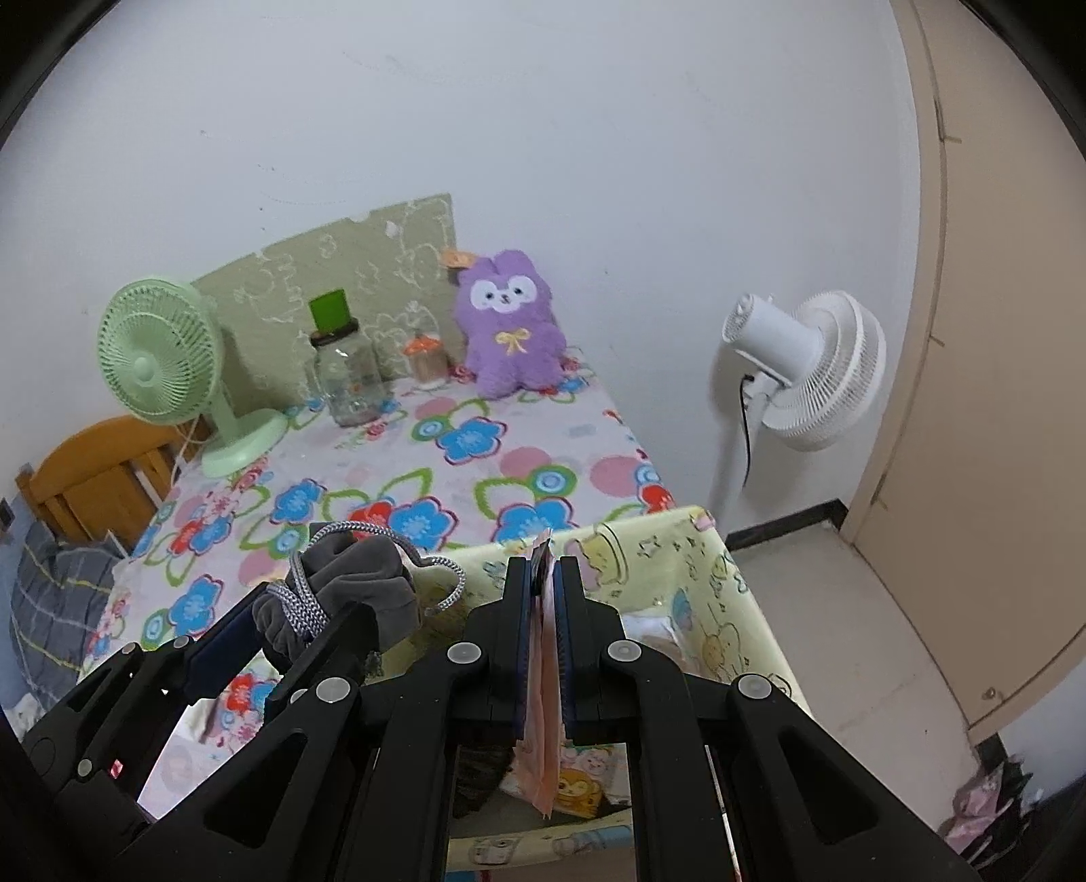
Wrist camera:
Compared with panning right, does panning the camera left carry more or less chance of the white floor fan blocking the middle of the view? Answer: less
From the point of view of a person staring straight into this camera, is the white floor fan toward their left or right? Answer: left
